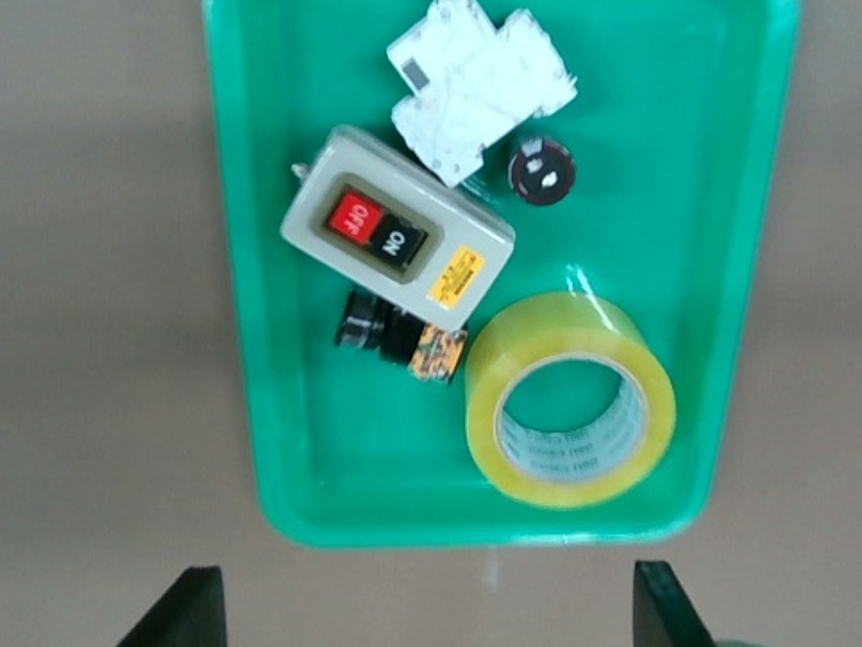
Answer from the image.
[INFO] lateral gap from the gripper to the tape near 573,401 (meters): right 0.068
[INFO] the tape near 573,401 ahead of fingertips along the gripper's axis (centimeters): 25.0
